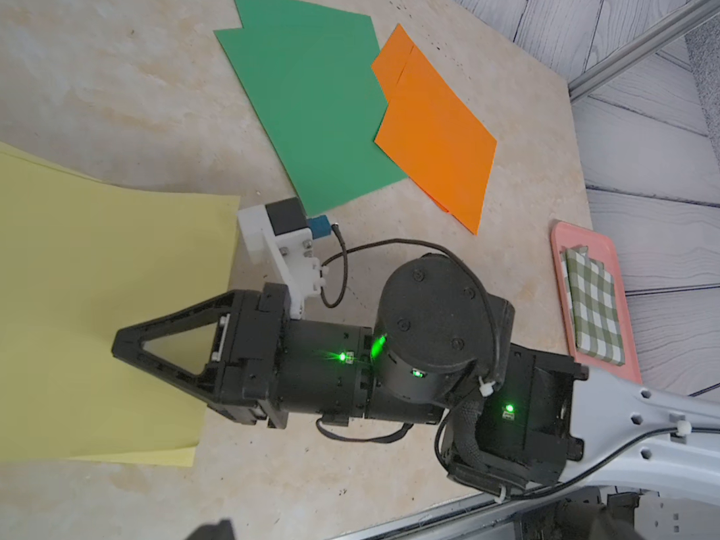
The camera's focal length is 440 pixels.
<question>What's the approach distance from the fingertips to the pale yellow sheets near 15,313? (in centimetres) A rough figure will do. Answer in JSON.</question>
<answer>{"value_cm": 19}</answer>
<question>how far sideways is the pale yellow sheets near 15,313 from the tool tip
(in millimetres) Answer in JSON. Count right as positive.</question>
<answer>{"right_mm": -249}</answer>
